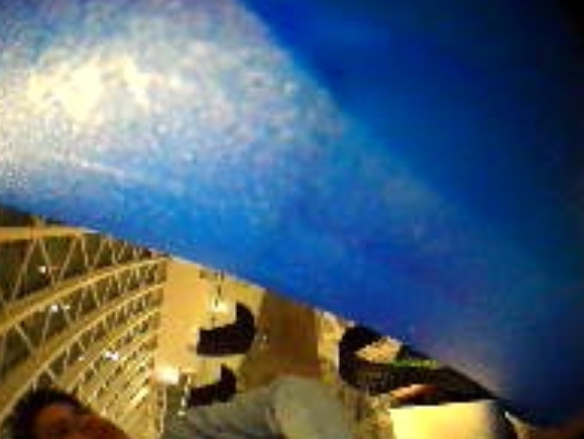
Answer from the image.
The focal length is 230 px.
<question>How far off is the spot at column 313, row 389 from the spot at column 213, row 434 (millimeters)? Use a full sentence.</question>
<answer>The real-world distance between the spot at column 213, row 434 and the spot at column 313, row 389 is approximately 240 millimeters.</answer>
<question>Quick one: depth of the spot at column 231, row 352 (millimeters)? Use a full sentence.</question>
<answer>The spot at column 231, row 352 sits 2964 millimeters from the camera.</answer>
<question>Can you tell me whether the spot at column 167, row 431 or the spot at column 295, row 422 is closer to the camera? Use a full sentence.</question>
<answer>Of the spot at column 167, row 431 and the spot at column 295, row 422, the one in front from the camera's view is the spot at column 295, row 422.</answer>
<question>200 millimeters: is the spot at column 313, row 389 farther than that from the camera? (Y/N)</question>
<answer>Y.</answer>
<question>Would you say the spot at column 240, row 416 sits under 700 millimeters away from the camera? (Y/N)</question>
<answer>Y.</answer>
